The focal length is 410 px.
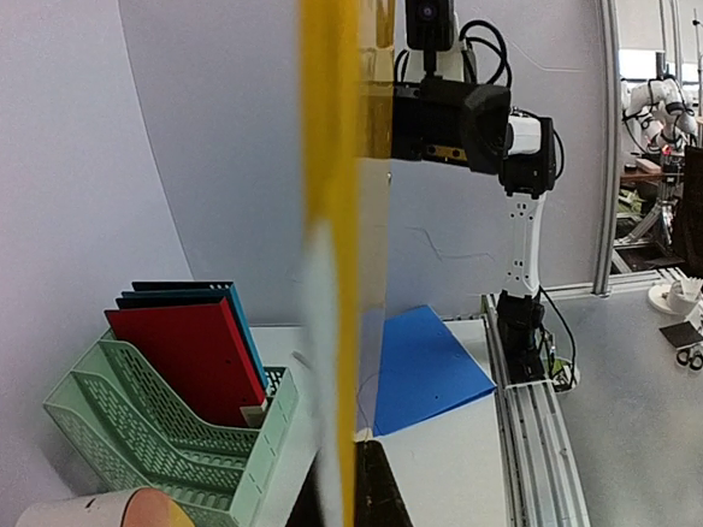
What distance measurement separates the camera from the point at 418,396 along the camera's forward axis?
74.9 cm

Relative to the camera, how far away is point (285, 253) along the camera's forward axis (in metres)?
0.99

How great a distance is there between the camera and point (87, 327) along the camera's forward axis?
0.67m

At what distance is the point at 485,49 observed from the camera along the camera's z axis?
2.299 feet

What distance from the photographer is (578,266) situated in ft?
2.94

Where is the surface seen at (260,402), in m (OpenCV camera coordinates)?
(-0.155, 0.239, 0.666)

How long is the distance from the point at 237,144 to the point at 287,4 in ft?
1.08

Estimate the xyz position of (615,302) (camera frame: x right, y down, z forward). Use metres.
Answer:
(0.641, 0.099, 0.853)

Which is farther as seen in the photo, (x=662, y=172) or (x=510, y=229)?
(x=662, y=172)

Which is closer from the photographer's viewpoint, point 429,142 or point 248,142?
point 429,142

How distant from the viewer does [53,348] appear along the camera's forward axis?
1.905ft

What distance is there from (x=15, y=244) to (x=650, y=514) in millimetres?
1065

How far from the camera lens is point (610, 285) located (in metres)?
0.91

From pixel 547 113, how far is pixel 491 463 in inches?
26.62

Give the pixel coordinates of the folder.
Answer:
(335,270)

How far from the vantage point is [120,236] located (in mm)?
786

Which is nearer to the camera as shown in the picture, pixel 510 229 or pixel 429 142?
pixel 429 142

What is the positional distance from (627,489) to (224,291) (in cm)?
69.7
